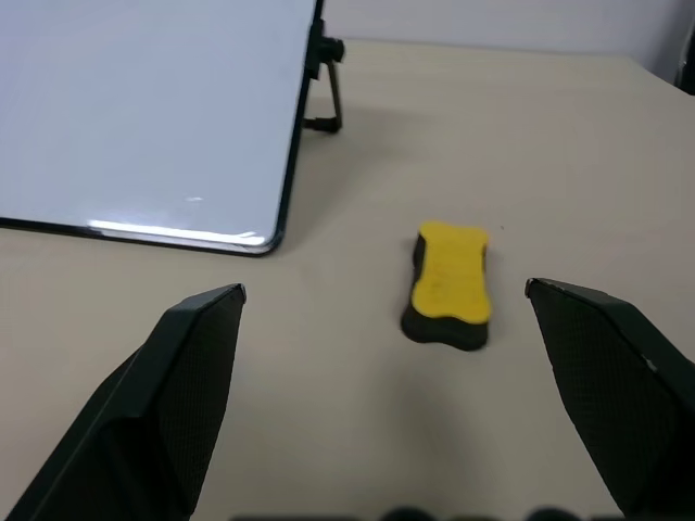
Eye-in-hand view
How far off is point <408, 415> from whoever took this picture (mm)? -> The depth is 163 millimeters.
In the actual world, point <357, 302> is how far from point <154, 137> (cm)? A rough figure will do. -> It comes to 15 centimeters.
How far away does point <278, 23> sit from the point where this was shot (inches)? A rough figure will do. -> Somewhere near 10 inches.
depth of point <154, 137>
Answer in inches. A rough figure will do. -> Depth: 9 inches.
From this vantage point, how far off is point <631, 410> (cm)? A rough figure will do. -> Looks like 7 centimeters.
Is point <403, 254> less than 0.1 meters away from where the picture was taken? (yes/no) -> no
